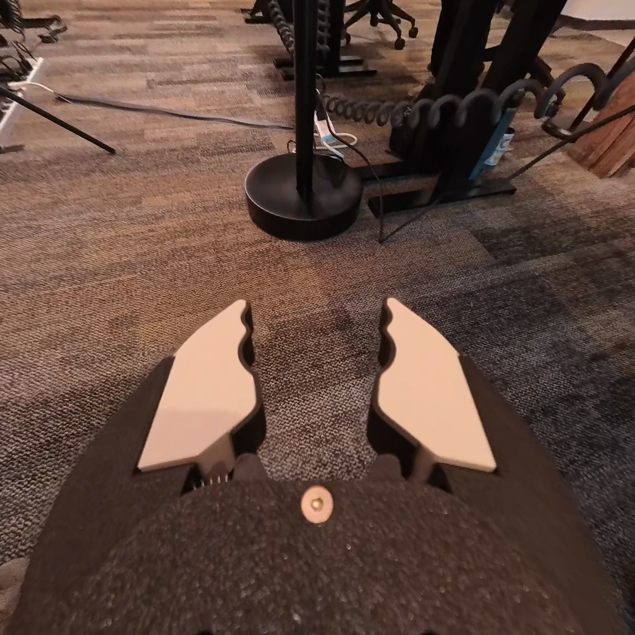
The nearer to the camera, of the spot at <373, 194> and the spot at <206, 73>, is the spot at <373, 194>.
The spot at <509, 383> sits 23.7 inches from the camera.
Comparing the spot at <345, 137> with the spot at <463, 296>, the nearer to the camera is the spot at <463, 296>.
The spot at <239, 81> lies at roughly 57.8 inches from the camera.
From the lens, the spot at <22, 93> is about 48.0 inches away.
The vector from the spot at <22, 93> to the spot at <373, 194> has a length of 66.0 inches.
